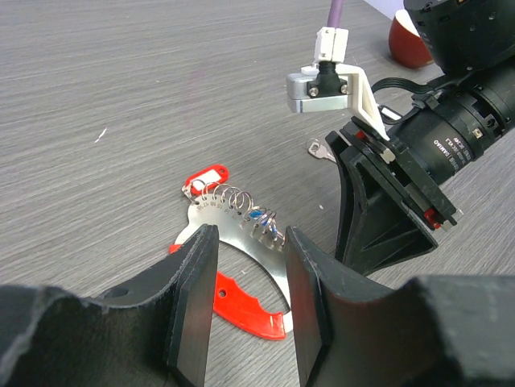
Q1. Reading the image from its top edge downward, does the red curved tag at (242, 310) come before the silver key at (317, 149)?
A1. no

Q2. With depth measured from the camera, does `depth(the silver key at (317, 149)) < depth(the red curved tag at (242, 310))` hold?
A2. no

